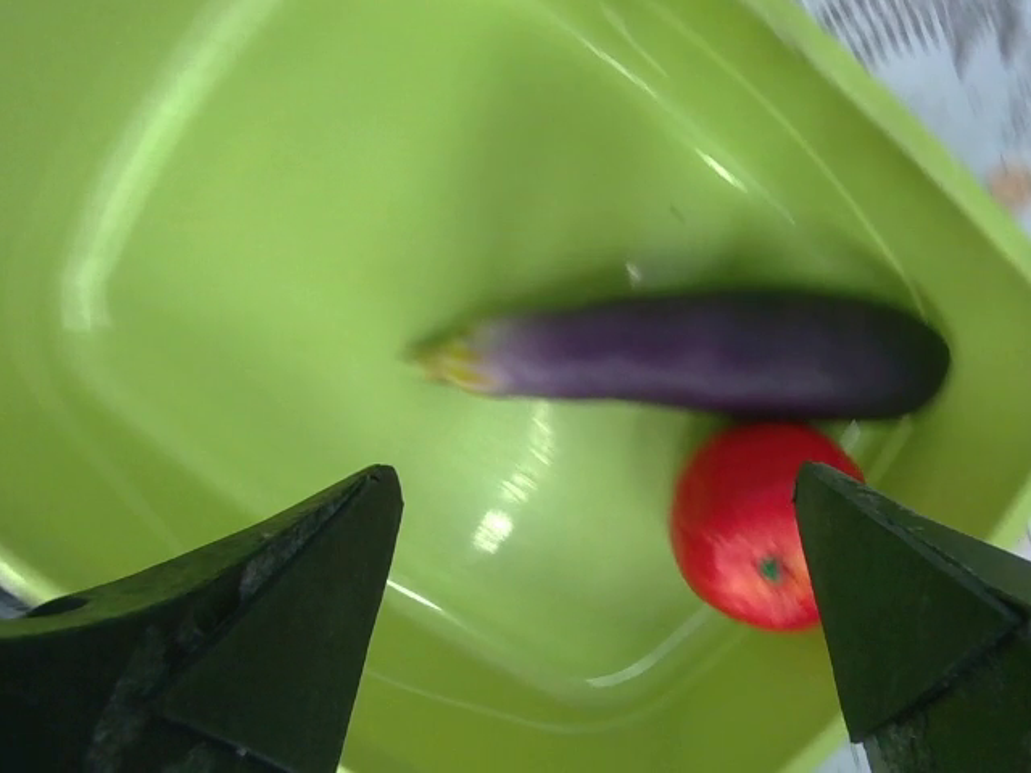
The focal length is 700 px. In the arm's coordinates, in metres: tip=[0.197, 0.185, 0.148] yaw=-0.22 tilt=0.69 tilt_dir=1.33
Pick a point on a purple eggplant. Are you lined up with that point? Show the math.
Purple eggplant: at (746, 353)
Going straight down, the gripper lands at: (593, 390)
Offset right in the image ≈ 0.054 m
Offset up in the image ≈ 0.014 m
Image right, in the arm's axes = (cos(yaw), sin(yaw)) = (cos(-0.22), sin(-0.22)) = (0.976, -0.218)
Image up, in the arm's axes = (-sin(yaw), cos(yaw)) = (0.218, 0.976)
Move = offset right × image right + offset up × image up = 0.054 × (0.976, -0.218) + 0.014 × (0.218, 0.976) = (0.056, 0.002) m
New position = tip + move = (0.197, 0.185) + (0.056, 0.002) = (0.253, 0.187) m
Length of the move = √(0.056² + 0.002²) = 0.056 m
Lined up (within 0.02 m)? 0.056 ≥ 0.02, so no
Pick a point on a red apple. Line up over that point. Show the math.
Red apple: at (732, 527)
Going straight down, the gripper lands at: (593, 390)
Offset right in the image ≈ 0.046 m
Offset up in the image ≈ -0.042 m
Image right, in the arm's axes = (cos(yaw), sin(yaw)) = (cos(-0.22), sin(-0.22)) = (0.976, -0.218)
Image up, in the arm's axes = (-sin(yaw), cos(yaw)) = (0.218, 0.976)
Move = offset right × image right + offset up × image up = 0.046 × (0.976, -0.218) + (-0.042) × (0.218, 0.976) = (0.036, -0.051) m
New position = tip + move = (0.197, 0.185) + (0.036, -0.051) = (0.233, 0.134) m
Length of the move = √(0.036² + (-0.051)²) = 0.062 m
Already lined up (within 0.02 m)? 0.062 ≥ 0.02, so no
